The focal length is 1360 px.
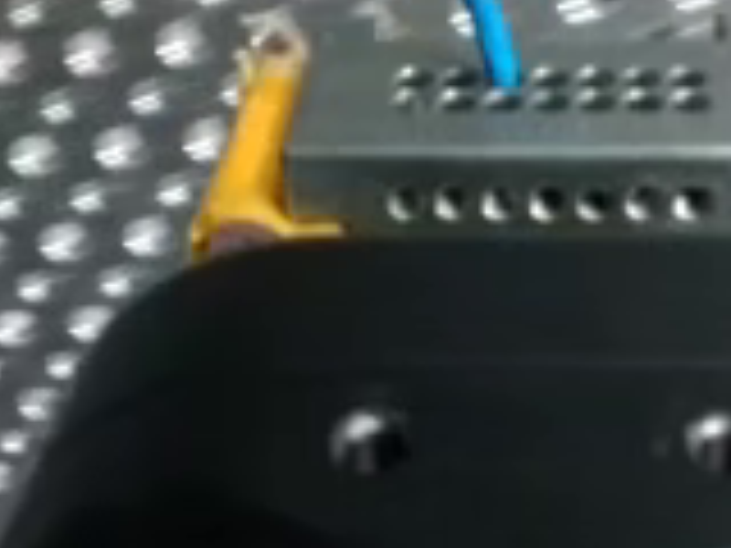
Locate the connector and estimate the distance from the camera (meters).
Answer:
(541,148), 0.116 meters

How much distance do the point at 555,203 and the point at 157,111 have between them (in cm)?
17.2

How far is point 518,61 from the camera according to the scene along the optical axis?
126mm

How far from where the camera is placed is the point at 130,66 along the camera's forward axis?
276 millimetres

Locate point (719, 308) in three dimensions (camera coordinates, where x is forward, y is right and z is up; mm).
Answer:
(86, 23, -2)

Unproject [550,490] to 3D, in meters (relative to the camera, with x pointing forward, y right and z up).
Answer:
(0.074, 0.010, -0.012)

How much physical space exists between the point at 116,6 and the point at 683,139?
177mm

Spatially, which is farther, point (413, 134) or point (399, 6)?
point (399, 6)

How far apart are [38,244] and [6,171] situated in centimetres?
1.8

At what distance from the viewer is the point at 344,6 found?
0.256m

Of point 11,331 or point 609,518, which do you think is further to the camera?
point 11,331

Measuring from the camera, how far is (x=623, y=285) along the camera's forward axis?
89 mm

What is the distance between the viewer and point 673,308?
0.086m

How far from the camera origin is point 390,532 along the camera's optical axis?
0.073 m

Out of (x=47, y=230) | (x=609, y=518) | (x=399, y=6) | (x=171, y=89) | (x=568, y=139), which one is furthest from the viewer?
(x=47, y=230)

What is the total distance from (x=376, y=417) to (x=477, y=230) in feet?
0.146

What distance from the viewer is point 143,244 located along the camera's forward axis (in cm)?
29.5

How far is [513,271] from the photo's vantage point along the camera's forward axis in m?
0.091
